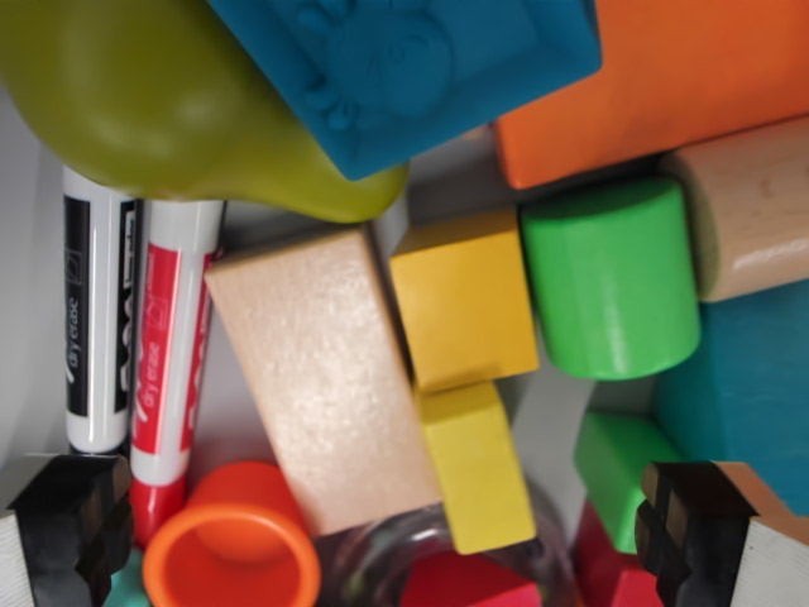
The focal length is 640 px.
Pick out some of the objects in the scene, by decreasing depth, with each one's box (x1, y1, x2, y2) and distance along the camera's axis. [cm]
- orange plastic cup: [143, 462, 321, 607], 21.7 cm
- clear plastic object: [319, 492, 576, 607], 21.5 cm
- red block: [574, 502, 662, 607], 20.2 cm
- natural wooden block: [206, 229, 440, 535], 18.1 cm
- red dry erase marker: [130, 201, 224, 546], 17.6 cm
- blue square block: [654, 281, 809, 515], 17.6 cm
- yellow block: [418, 382, 536, 554], 17.2 cm
- yellow block: [391, 209, 538, 391], 16.5 cm
- orange block: [498, 0, 809, 188], 16.2 cm
- green cylinder block: [522, 178, 699, 381], 16.1 cm
- natural wooden block: [661, 118, 809, 301], 15.6 cm
- blue square block: [210, 0, 600, 178], 11.8 cm

